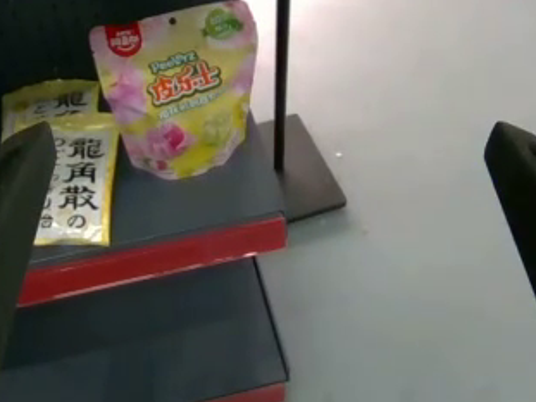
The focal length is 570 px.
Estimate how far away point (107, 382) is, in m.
0.95
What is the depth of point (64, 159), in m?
0.69
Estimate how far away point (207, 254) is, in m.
0.66
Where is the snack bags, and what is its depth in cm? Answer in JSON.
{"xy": [174, 85], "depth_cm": 61.4}
